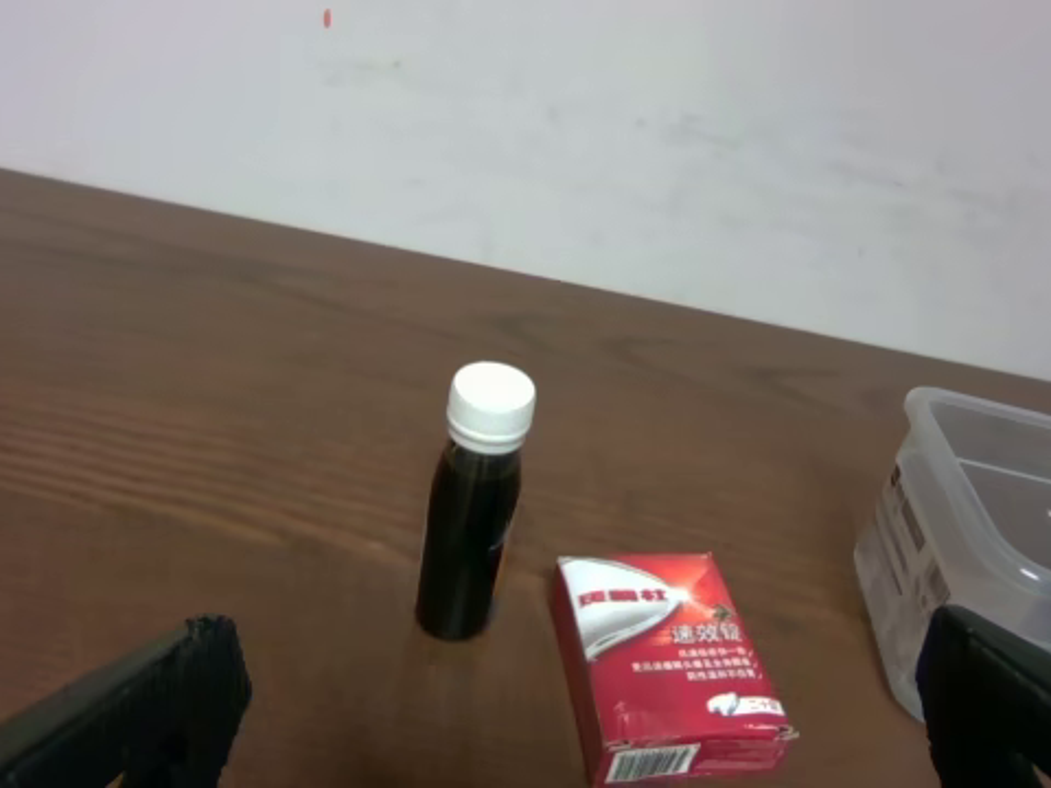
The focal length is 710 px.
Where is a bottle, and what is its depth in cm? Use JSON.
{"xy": [476, 491], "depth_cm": 25.0}
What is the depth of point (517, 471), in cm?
25.7
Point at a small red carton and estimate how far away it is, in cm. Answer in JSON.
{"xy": [679, 712], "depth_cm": 24.4}
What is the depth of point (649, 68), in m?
0.507
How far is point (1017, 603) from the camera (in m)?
0.242
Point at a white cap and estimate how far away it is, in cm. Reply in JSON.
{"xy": [495, 392], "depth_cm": 23.8}
